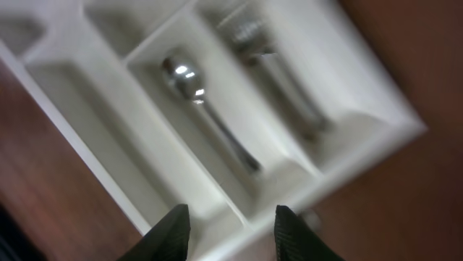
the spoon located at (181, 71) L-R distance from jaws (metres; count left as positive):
+0.068
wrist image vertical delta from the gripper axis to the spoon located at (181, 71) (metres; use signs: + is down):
-0.010
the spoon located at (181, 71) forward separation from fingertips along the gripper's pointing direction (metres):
0.255
